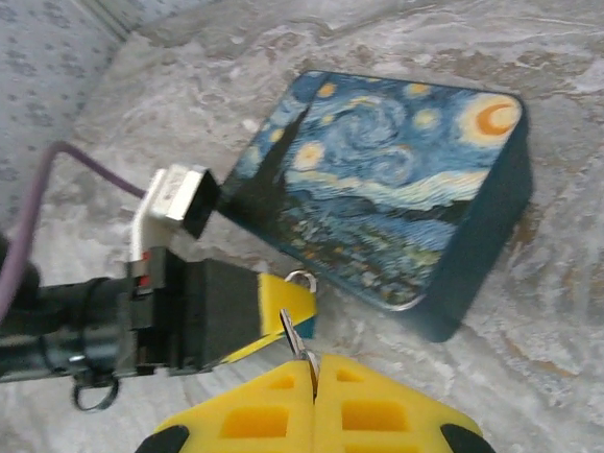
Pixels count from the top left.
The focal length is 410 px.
How far is the spot at pixel <560, 257> from me, looking through this camera in mm?
around 232 millimetres
How far is the spot at pixel <550, 291> from me, looking through this camera in mm?
around 226 millimetres
How far is the spot at pixel <244, 70> from me, looking through this camera in mm?
around 504 millimetres
